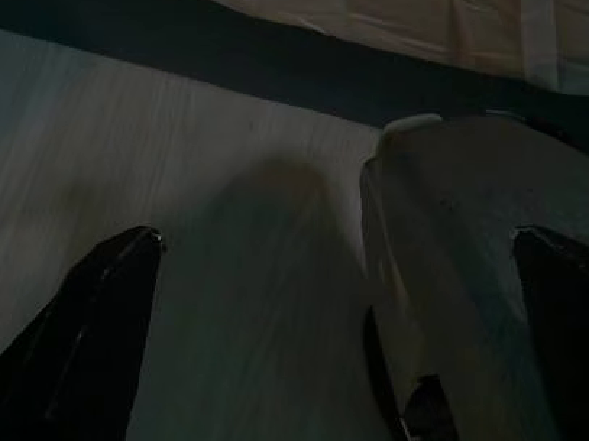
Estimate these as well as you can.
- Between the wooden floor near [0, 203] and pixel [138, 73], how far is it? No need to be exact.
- 185 millimetres
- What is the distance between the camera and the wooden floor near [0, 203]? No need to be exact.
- 573 millimetres
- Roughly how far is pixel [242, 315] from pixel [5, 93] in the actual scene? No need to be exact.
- 338 millimetres
